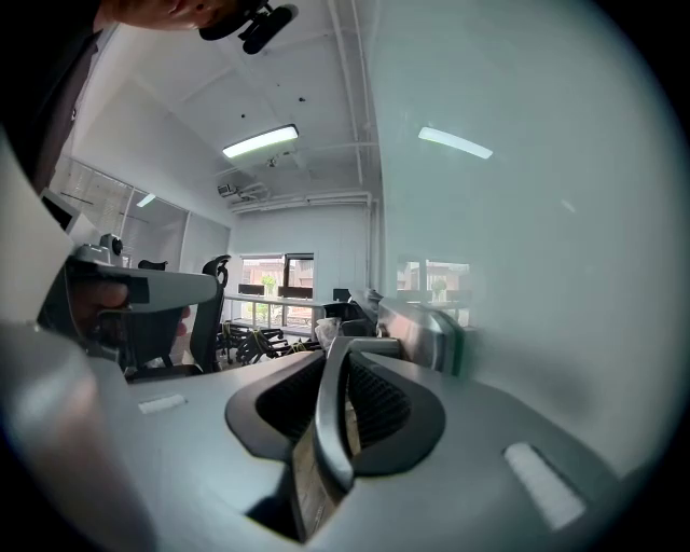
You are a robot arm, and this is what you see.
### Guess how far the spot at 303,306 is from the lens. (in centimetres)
About 301.4 cm

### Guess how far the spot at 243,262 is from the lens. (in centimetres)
About 401.2 cm

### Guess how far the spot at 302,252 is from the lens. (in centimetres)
About 356.7 cm

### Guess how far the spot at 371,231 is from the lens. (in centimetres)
About 328.5 cm

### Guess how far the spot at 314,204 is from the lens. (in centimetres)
About 339.3 cm

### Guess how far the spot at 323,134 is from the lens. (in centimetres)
About 232.5 cm

